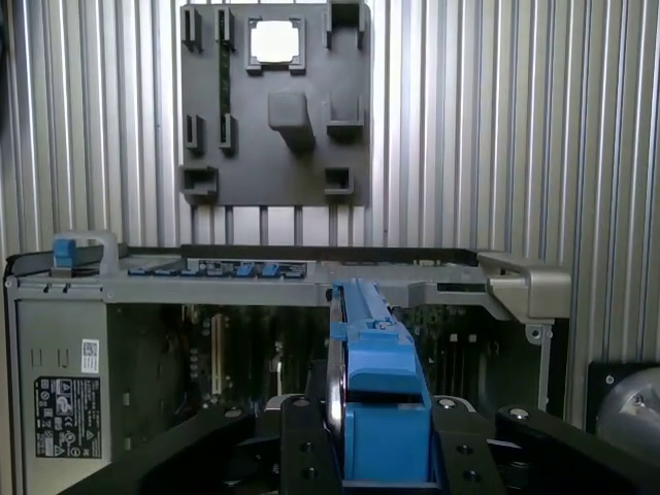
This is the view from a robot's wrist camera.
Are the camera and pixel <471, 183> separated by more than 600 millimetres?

No

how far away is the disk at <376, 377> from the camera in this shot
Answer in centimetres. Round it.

10 centimetres

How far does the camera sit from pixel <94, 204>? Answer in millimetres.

453 millimetres

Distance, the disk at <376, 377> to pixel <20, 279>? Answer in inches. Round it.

12 inches

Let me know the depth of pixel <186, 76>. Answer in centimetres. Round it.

44 centimetres

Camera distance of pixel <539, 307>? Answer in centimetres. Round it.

30 centimetres

